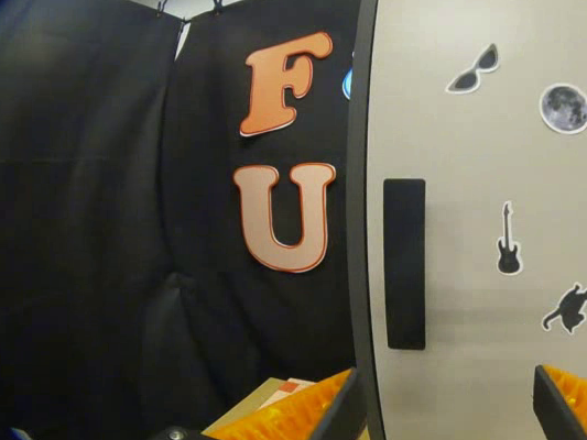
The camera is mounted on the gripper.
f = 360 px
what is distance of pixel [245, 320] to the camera 44.8in
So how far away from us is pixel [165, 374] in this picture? 45.2in
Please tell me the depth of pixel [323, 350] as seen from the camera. 39.8in
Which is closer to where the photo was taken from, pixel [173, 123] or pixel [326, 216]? pixel [326, 216]
